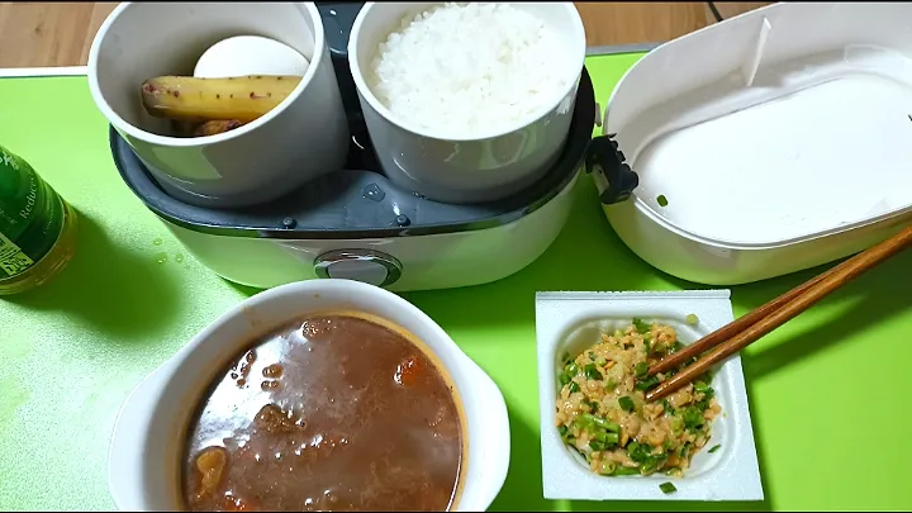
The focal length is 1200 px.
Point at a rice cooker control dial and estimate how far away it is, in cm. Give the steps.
Pixel: (359, 266)
Edges: (314, 261), (400, 270)
Size in the image = √((400 − 314)² + (270 − 261)²) = 86 px
Physical size ≈ 4.2 cm
Distance from the camera = focal length × physical size ÷ size in the image = 1200 × 4.2 ÷ 86 = 58.6 cm
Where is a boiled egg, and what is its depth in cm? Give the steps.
Pixel: (250, 58)
Edges: (196, 61), (305, 57)
Size in the image = √((305 − 196)² + (61 − 57)²) = 109 px
Physical size ≈ 5.2 cm
Distance from the camera = focal length × physical size ÷ size in the image = 1200 × 5.2 ÷ 109 = 57.2 cm
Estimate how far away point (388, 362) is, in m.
0.55
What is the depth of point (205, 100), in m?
0.56
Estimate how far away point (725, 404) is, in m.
0.57
